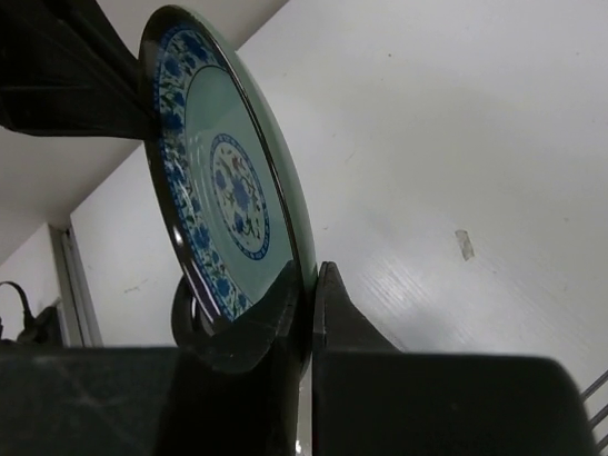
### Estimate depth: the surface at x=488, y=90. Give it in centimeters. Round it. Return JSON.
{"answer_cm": 44}

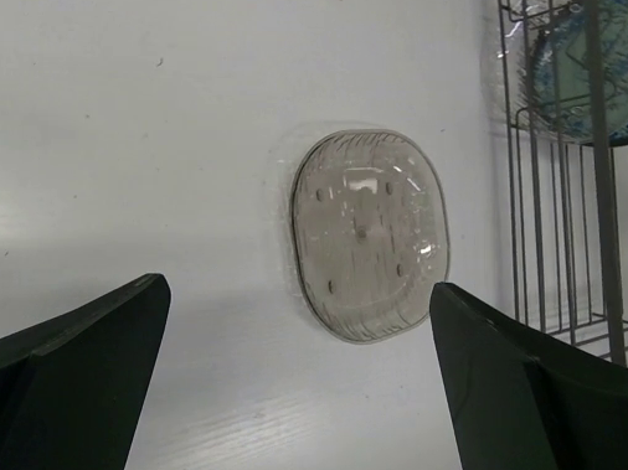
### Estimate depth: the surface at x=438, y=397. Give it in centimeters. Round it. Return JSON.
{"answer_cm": 39}

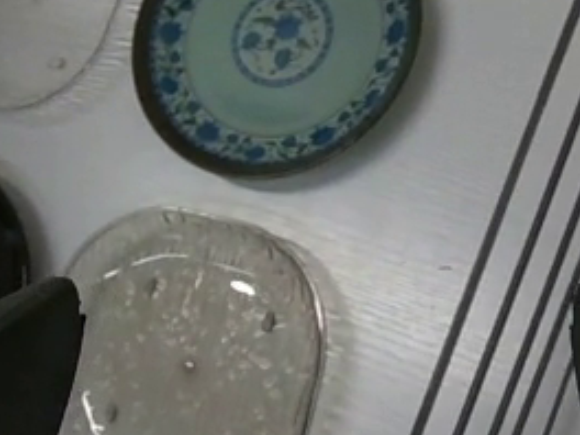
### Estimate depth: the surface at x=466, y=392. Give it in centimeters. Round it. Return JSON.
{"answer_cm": 36}

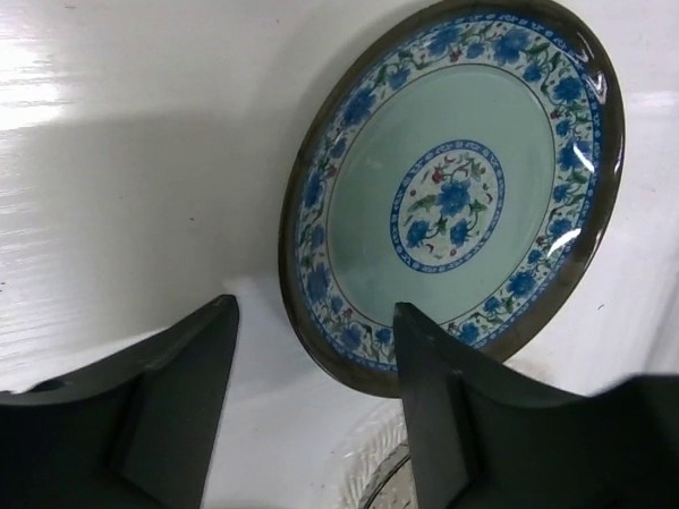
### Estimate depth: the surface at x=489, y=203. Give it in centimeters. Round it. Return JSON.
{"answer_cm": 18}

